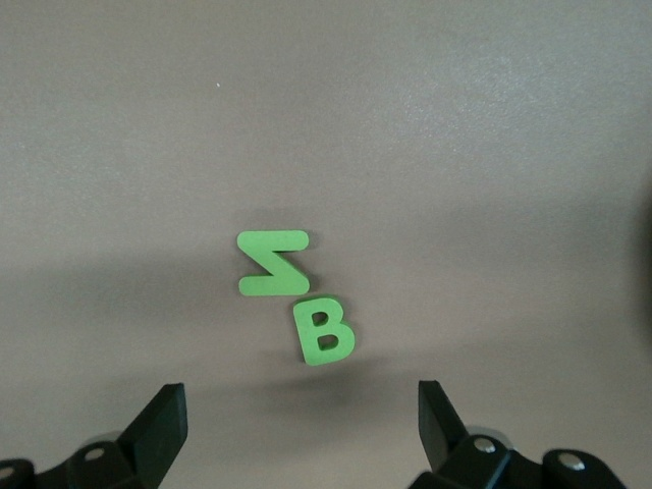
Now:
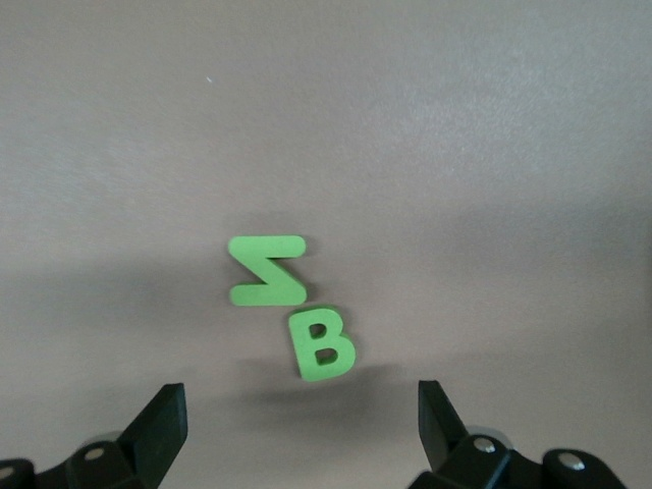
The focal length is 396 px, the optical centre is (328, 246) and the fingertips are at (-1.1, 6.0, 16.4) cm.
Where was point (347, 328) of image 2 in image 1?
[347, 316]
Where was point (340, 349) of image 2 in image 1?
[341, 336]
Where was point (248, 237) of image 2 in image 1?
[254, 232]
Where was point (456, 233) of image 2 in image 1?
[448, 228]
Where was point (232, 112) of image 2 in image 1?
[240, 115]
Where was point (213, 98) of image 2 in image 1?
[221, 101]
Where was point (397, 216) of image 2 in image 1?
[394, 212]
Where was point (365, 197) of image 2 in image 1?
[364, 194]
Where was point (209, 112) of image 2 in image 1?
[218, 115]
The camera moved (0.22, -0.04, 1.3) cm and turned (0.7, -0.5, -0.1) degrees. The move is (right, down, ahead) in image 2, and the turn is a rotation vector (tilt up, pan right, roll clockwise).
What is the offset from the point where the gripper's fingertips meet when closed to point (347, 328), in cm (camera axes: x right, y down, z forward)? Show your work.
Same point in image 1: (347, 316)
Lens distortion: small
With the camera's turn undone = (347, 316) rotated by (-0.7, 0.5, 0.1) degrees = (350, 321)
Shift in y = 321 - 328 = -7 px, too small to triangulate
Depth ≈ 17.7 cm
Right of the camera = (x - centre x) · depth / focal length = (347 - 328) · 17.7 / 396 = 0.8 cm
Down from the camera = (y - centre y) · depth / focal length = (328 - 246) · 17.7 / 396 = 3.7 cm
Offset = (right, down, depth) - fingertips = (0.8, 3.7, 17.7) - (-1.1, 6.0, 16.4) = (1.9, -2.3, 1.3) cm
Would closing now pinch that exact spot? no
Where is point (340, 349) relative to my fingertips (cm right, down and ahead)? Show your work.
Same point in image 1: (341, 336)
Lens distortion: small
With the camera's turn undone = (341, 336) rotated by (-0.7, 0.5, 0.1) degrees = (344, 341)
Shift in y = 341 - 349 = -8 px, too small to triangulate
Depth ≈ 17.0 cm
Right of the camera = (x - centre x) · depth / focal length = (340 - 328) · 17.0 / 396 = 0.5 cm
Down from the camera = (y - centre y) · depth / focal length = (349 - 246) · 17.0 / 396 = 4.4 cm
Offset = (right, down, depth) - fingertips = (0.5, 4.4, 17.0) - (-1.1, 6.0, 16.4) = (1.6, -1.6, 0.6) cm
Would closing now pinch that exact spot? maybe
